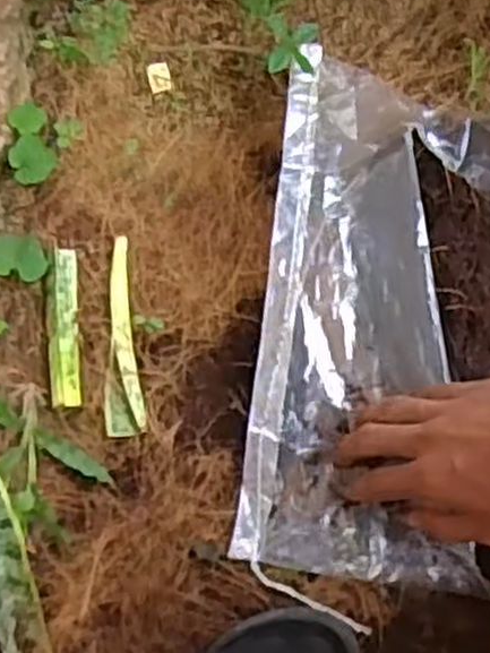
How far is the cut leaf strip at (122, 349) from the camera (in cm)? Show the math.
Edge pixels: (115, 236), (136, 435)
Physical size ≈ 13.2 cm
Apparent size = √((136 - 115)² + (435 - 236)²) = 200 px
Focal length ≈ 900 px
Distance from the camera = focal length × physical size / apparent size = 900 × 13.2 / 200 = 59.4 cm
